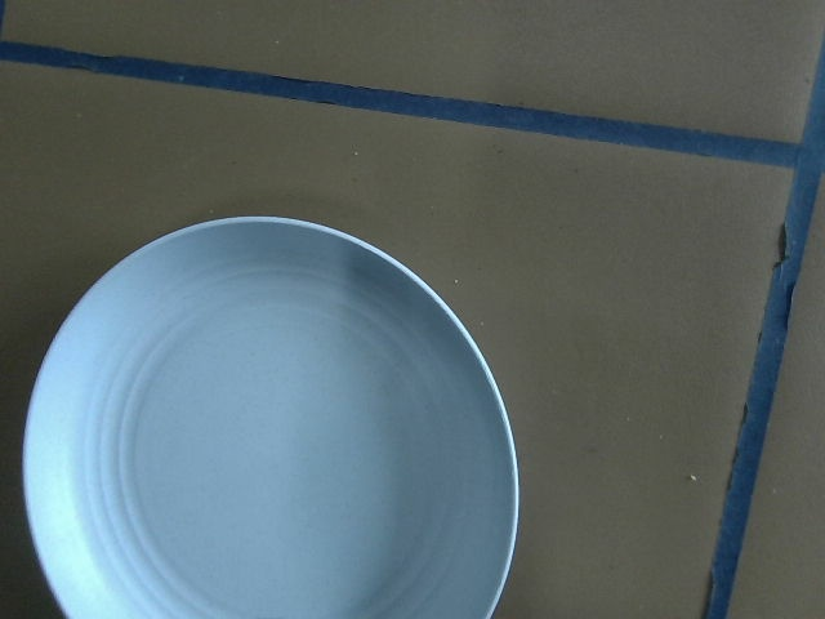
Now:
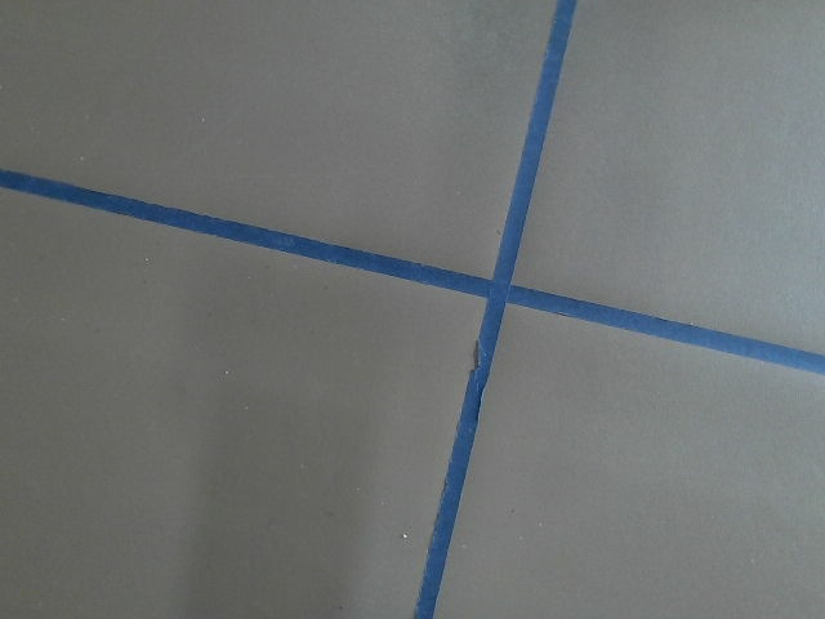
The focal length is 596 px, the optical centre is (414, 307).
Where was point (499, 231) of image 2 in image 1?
[808, 79]
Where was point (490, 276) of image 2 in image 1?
[798, 139]
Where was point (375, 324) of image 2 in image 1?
[643, 212]
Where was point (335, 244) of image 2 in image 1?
[586, 115]
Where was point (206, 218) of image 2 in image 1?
[425, 98]
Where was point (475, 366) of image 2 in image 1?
[780, 258]
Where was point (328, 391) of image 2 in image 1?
[585, 299]
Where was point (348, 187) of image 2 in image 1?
[600, 42]
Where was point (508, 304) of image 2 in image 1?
[823, 175]
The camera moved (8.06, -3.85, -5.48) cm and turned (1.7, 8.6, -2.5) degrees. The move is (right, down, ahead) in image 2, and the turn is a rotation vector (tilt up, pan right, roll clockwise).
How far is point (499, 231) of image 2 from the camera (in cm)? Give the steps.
In image 1: (808, 79)
Lens distortion: small
With the camera's turn undone = (808, 79) rotated by (-1.7, -8.6, 2.5) degrees = (695, 130)
Disparity in x = 695 − 499 = 196 px
Pixels from centre = 695 − 414 = 281 px
Depth = (focal length × move right − pixels from centre × move ahead) / disparity = (596 × 8.06 − 281 × (-5.48)) / 196 = (4803.76 − (-1539.88)) / 196 = 6343.64 / 196 = 32.4 cm
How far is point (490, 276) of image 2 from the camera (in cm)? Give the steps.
In image 1: (798, 139)
Lens distortion: small
With the camera's turn undone = (798, 139) rotated by (-1.7, -8.6, 2.5) degrees = (685, 184)
Disparity in x = 685 − 490 = 195 px
Pixels from centre = 685 − 414 = 271 px
Depth = (focal length × move right − pixels from centre × move ahead) / disparity = (596 × 8.06 − 271 × (-5.48)) / 195 = (4803.76 − (-1485.08)) / 195 = 6288.84 / 195 = 32.3 cm
